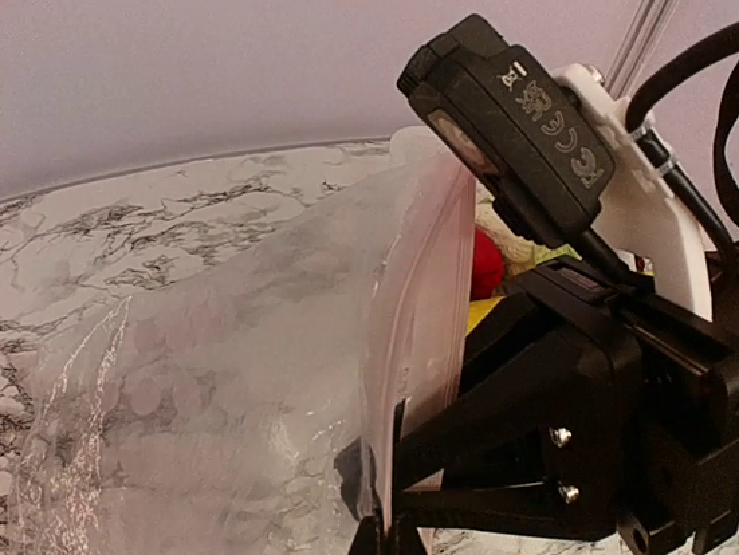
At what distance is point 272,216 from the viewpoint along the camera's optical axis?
46.0 centimetres

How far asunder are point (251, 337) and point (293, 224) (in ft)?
0.441

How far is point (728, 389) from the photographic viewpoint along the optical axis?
70 millimetres

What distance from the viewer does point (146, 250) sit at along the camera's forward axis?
0.411 metres

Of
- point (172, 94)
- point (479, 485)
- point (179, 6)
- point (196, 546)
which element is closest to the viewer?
point (479, 485)

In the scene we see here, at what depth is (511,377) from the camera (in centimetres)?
10.5

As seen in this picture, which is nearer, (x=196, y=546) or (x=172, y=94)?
(x=196, y=546)

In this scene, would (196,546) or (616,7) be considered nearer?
(196,546)

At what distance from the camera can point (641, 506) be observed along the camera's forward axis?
9.3 centimetres

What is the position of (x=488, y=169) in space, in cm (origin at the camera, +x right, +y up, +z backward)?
(2.7, 2.5, -9.9)

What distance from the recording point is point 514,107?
0.084 m

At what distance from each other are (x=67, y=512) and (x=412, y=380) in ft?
1.007

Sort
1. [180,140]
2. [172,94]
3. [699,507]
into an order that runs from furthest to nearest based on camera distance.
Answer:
[180,140], [172,94], [699,507]

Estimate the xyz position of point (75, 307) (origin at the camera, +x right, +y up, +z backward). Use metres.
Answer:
(-0.273, -0.025, -0.360)

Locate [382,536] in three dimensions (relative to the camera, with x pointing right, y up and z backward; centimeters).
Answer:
(0.2, -5.4, -8.4)

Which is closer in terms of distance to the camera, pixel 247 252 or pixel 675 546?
pixel 675 546

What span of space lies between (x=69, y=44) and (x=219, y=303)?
0.322 m

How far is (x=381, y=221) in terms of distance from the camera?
18.66 inches

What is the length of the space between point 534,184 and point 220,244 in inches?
15.17

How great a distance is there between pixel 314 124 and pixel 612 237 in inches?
19.36

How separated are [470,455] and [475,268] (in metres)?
0.269

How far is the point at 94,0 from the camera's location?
337 mm

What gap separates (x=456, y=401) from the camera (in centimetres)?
11.2
